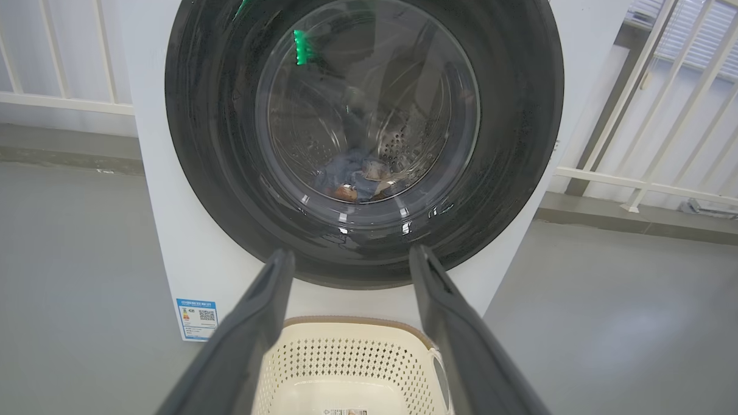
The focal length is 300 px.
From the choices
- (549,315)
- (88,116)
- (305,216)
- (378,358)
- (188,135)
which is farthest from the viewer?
(88,116)

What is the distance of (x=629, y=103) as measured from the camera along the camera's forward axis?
104.9 centimetres

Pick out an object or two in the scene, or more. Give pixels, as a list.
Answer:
- clothes (355, 179)

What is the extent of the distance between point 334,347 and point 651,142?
139.2 centimetres

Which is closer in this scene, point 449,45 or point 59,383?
point 449,45

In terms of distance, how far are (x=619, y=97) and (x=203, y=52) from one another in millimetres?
1324

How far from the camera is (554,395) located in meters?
0.58

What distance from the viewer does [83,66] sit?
0.88 m

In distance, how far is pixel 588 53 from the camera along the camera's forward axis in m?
0.36

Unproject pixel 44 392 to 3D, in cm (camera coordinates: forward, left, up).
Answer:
(43.2, 52.5, -30.2)

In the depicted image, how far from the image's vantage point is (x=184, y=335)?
1.771ft

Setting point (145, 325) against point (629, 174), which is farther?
point (629, 174)

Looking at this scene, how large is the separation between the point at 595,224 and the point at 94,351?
1.68m

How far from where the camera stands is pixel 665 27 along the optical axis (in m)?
0.92

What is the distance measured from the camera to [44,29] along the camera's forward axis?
0.81 m

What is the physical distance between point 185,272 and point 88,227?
59.4 centimetres

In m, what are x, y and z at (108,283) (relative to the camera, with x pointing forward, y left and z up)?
(0.647, 0.598, -0.175)

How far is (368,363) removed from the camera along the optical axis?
0.55m
